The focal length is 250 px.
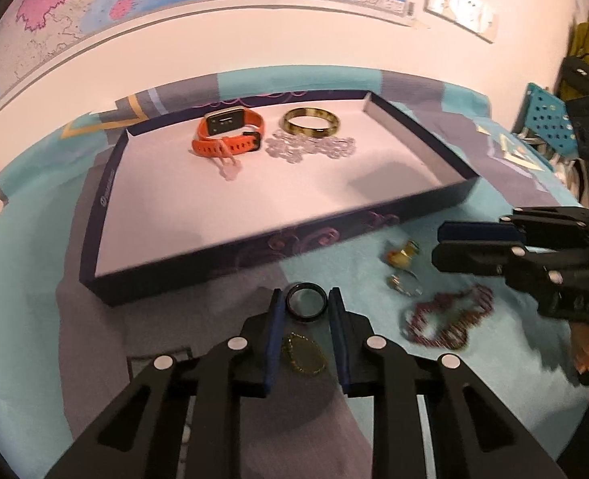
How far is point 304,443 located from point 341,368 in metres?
0.055

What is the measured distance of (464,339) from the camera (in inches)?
4.48

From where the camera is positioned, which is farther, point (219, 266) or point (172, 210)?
point (172, 210)

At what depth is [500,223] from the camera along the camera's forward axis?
11.2 centimetres

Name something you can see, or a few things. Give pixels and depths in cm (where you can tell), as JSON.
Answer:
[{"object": "black ring", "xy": [306, 307]}, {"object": "orange watch", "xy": [228, 134]}, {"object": "navy tray", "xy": [230, 256], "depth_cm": 12.3}]

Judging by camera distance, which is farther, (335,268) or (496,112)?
(496,112)

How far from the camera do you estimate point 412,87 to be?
343 millimetres

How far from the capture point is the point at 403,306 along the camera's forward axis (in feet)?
0.428

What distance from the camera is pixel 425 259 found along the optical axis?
0.150 metres

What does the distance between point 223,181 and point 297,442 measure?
17.9 centimetres

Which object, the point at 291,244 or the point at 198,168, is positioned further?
the point at 198,168

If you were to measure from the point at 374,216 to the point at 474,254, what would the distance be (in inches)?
2.54

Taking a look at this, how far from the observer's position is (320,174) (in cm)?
19.5

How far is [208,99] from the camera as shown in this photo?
26.9cm

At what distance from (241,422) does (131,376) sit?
0.063m

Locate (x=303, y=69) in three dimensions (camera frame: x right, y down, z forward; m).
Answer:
(0.011, -0.236, 0.287)

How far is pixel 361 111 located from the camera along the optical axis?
283 millimetres

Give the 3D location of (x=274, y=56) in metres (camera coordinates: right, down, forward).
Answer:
(-0.031, -0.249, 0.271)
